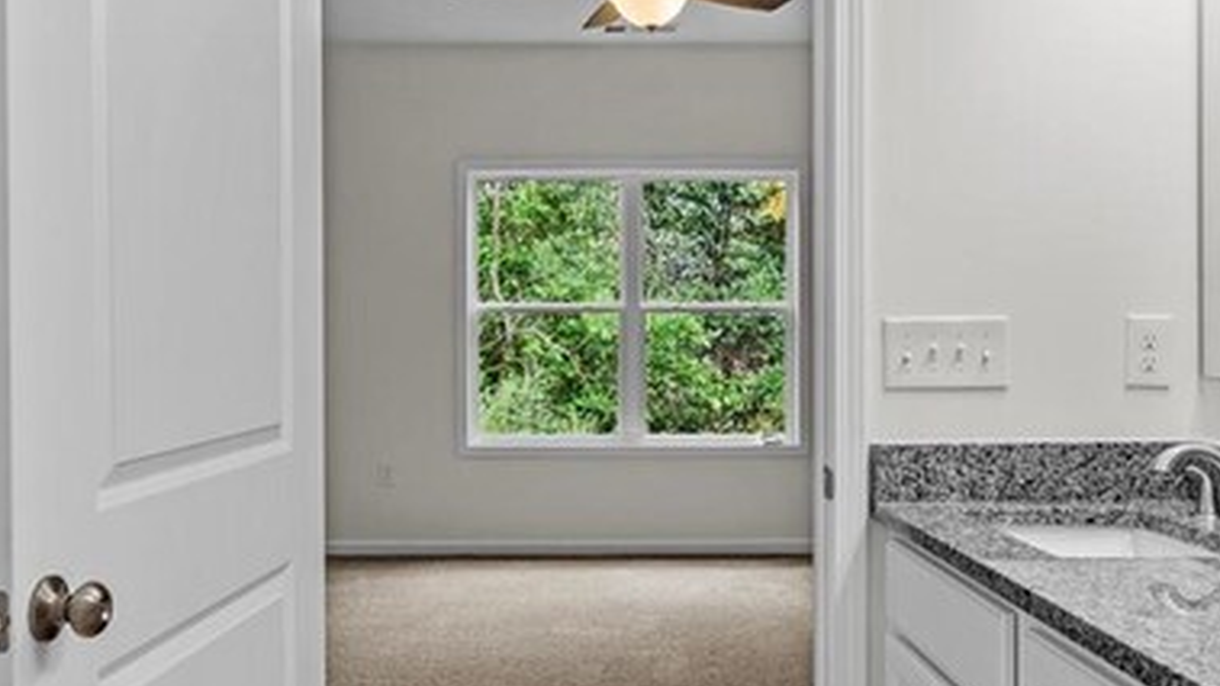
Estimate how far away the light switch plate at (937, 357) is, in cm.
218.0
